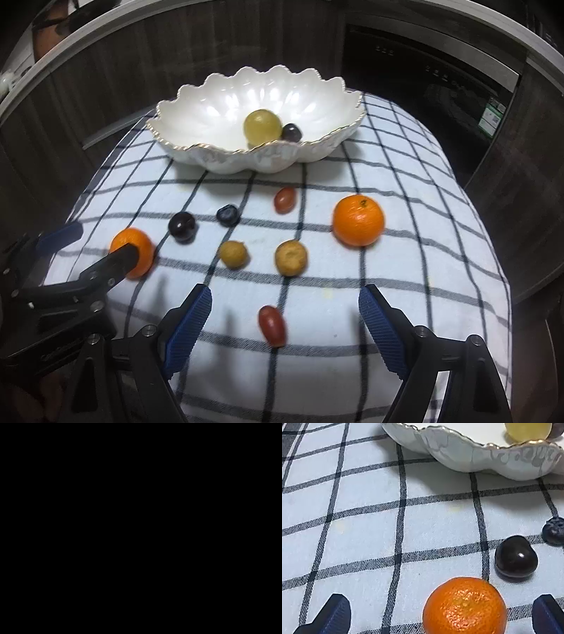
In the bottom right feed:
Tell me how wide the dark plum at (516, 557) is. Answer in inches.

1.1

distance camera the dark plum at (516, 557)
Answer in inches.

6.4

